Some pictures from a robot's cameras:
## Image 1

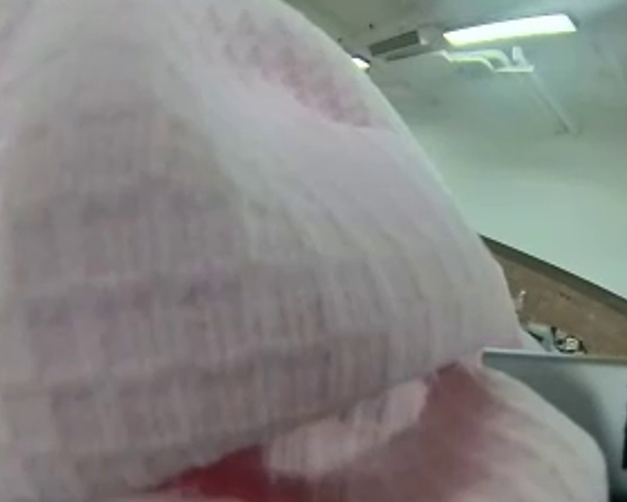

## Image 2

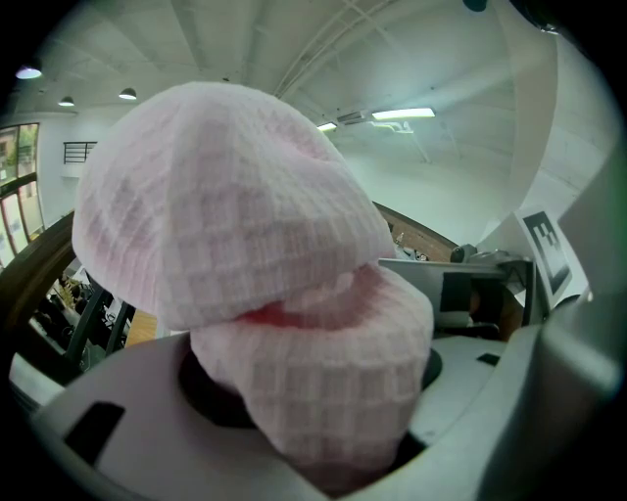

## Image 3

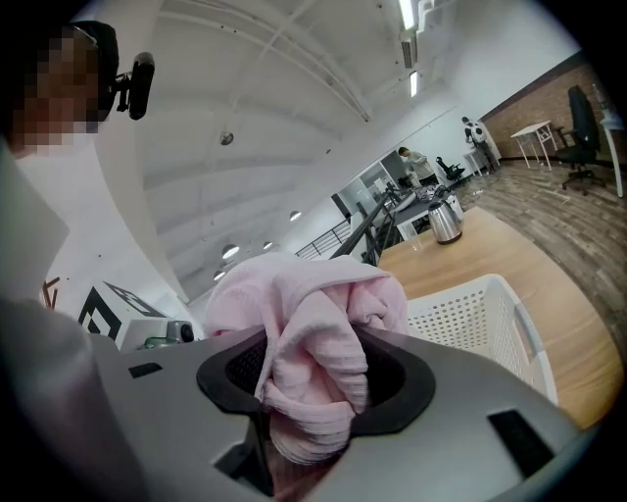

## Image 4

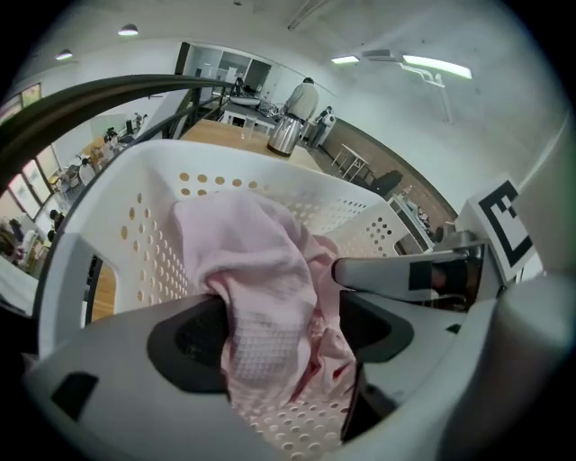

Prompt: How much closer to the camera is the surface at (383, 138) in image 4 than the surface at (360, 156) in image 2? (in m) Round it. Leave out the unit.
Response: 1.2

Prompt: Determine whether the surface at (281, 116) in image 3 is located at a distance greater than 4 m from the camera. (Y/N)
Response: N

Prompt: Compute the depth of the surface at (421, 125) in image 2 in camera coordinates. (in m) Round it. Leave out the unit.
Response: 1.8

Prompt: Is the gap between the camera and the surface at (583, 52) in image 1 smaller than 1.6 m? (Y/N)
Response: N

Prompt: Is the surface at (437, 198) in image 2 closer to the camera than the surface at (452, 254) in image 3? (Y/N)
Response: N

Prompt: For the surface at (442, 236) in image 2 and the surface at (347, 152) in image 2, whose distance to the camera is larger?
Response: surface at (347, 152) in image 2

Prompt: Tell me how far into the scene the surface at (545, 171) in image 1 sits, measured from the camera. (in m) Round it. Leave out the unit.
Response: 2.9

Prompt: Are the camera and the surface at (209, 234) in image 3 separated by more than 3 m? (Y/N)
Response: Y

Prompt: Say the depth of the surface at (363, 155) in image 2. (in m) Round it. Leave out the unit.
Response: 3.6

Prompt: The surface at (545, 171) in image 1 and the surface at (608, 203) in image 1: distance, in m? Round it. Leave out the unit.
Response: 0.7

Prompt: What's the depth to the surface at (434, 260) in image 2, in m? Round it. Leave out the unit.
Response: 2.3

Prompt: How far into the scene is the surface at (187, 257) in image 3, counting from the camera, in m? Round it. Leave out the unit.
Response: 3.6

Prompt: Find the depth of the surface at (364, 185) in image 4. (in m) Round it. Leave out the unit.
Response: 2.4

